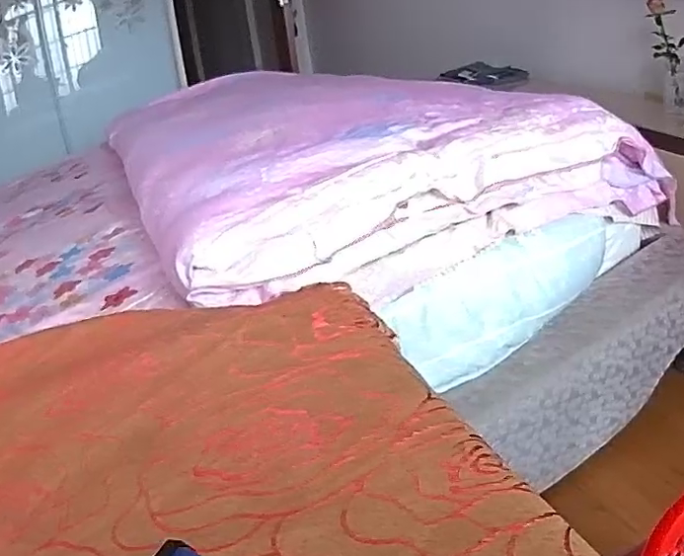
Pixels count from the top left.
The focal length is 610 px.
### What's farther from the viewpoint: the surface at 404,265 or the surface at 543,98? Tell me briefly.
the surface at 543,98

### The surface at 101,39 — depth? Use centimeters. A rough figure will do. Tell me briefly.
Approximately 322 centimetres.

### Is the surface at 243,21 nearer to the point the photo was taken from than the surface at 478,504? Write 1 for yes and 0 for no.
0

### So how far is the surface at 478,504 from the surface at 101,39? Use centimeters. A rough figure will do. Tell me briefly.
About 367 centimetres.

### Which is the more distant of the surface at 379,494 and the surface at 498,175? Tell me briefly.
The surface at 498,175.

